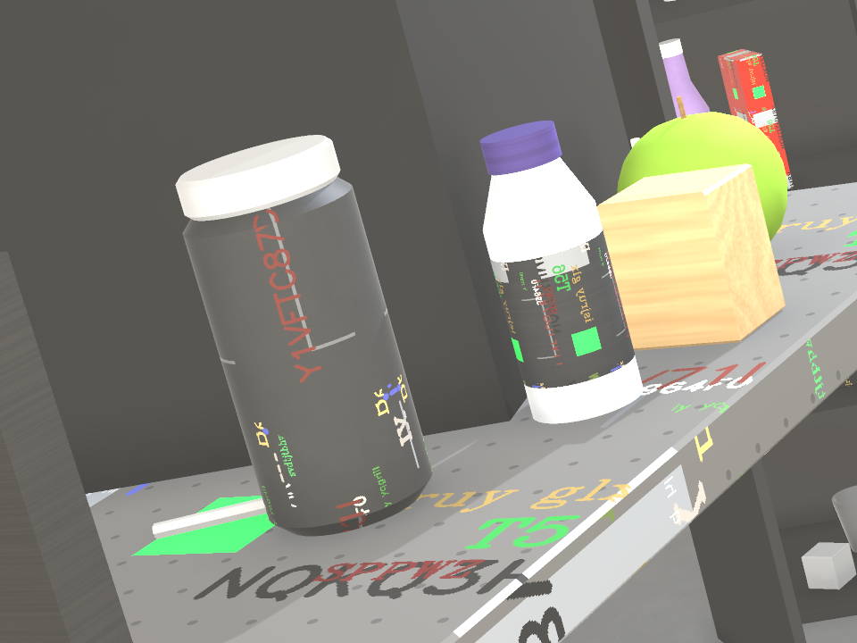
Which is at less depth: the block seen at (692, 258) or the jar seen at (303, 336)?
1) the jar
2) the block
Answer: 1) the jar
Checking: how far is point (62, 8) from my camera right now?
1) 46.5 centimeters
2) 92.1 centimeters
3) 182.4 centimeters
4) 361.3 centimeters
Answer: 2) 92.1 centimeters
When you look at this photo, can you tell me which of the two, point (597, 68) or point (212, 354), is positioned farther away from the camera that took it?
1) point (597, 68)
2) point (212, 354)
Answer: 1) point (597, 68)
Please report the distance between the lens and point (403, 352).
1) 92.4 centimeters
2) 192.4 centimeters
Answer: 1) 92.4 centimeters
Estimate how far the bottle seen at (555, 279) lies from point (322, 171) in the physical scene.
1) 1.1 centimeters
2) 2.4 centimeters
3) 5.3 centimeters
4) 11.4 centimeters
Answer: 4) 11.4 centimeters
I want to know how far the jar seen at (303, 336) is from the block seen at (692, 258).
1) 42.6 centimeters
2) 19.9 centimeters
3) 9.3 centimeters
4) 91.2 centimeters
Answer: 2) 19.9 centimeters
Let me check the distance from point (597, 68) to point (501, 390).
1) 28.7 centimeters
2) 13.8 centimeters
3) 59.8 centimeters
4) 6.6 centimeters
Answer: 1) 28.7 centimeters
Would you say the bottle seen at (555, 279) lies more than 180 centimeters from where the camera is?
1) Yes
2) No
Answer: 2) No
